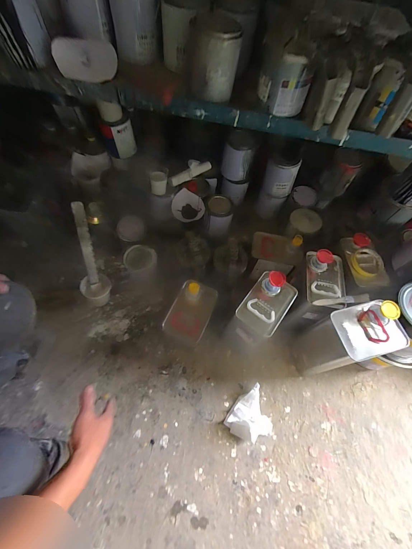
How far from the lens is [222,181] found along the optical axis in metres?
0.993

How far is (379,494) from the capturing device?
2.349 ft

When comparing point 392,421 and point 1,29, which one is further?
point 392,421

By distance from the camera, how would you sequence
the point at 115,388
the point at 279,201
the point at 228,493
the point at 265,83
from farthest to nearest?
the point at 279,201 > the point at 115,388 > the point at 228,493 > the point at 265,83

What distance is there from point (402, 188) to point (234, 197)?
22.06 inches

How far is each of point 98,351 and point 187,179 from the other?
658 mm

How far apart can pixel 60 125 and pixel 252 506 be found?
135.4 centimetres

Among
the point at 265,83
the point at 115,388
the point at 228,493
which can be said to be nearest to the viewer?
the point at 265,83

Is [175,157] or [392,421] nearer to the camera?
[392,421]

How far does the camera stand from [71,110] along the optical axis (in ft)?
2.984

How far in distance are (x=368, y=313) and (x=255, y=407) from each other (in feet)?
1.377

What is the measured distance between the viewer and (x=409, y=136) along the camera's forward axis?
565 millimetres

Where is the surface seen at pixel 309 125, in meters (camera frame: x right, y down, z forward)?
(0.212, -0.303, 0.524)

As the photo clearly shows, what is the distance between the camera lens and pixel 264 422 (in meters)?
0.762

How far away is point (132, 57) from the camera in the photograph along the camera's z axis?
0.652 m

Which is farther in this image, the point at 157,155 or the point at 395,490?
the point at 157,155

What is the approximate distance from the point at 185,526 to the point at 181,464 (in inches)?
5.06

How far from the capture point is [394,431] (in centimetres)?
77.8

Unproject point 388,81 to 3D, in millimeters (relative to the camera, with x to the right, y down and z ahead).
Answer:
(354, -375, 500)

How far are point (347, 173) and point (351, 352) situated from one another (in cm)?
61.8

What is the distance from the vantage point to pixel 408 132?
0.568 m

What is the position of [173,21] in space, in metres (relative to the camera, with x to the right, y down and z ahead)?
(-0.070, -0.537, 0.545)

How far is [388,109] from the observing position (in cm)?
51.4
